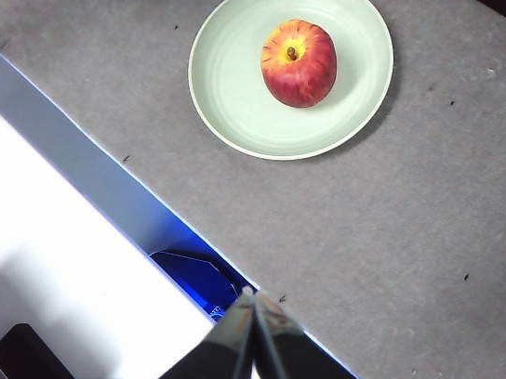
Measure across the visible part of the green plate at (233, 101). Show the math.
Actual size ≈ 19.8 cm
Edges: (189, 79), (389, 79)
Size in pixels = 389 − 189 = 200 px
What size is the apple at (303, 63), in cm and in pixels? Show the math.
Actual size ≈ 6.7 cm
Edges: (260, 63), (336, 63)
Size in pixels = 336 − 260 = 76 px
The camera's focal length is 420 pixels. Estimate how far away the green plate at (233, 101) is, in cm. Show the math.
Depth = focal length × actual size ÷ size in pixels = 420 × 19.8 ÷ 200 = 41.6 cm
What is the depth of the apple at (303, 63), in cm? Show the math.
Depth = focal length × actual size ÷ size in pixels = 420 × 6.7 ÷ 76 = 37.0 cm
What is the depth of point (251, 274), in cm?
39.7
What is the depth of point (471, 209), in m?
0.379
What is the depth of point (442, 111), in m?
0.403
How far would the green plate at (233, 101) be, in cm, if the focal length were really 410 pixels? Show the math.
Depth = focal length × actual size ÷ size in pixels = 410 × 19.8 ÷ 200 = 40.6 cm
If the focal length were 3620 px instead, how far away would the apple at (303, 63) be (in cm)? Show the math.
Depth = focal length × actual size ÷ size in pixels = 3620 × 6.7 ÷ 76 = 319.1 cm
